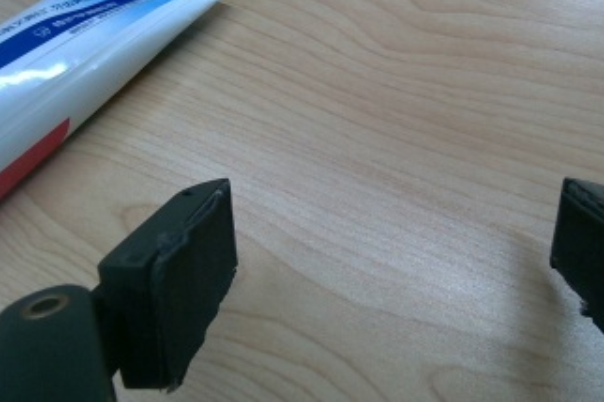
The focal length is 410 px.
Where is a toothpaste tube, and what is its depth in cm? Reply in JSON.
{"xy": [55, 59], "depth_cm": 12.6}
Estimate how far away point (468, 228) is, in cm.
11.6
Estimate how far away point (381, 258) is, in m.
0.113
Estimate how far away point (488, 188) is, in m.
0.121
